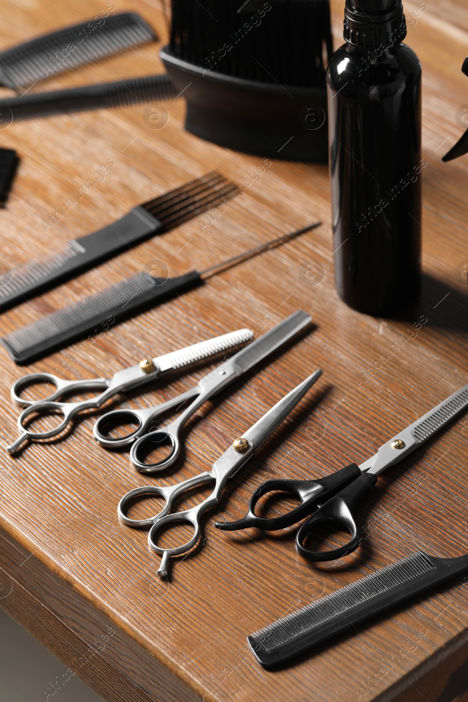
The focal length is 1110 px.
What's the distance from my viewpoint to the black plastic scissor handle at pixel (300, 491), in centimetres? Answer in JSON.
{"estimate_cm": 60.0}
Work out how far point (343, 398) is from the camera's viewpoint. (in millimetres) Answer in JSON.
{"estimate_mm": 663}
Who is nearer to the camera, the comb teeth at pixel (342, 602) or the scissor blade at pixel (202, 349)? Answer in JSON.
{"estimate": "comb teeth"}
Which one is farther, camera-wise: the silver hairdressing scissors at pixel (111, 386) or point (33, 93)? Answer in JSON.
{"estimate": "point (33, 93)"}
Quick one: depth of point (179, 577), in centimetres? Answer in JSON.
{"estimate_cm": 58.8}
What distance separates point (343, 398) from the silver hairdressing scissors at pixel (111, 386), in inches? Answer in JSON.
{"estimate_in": 5.5}
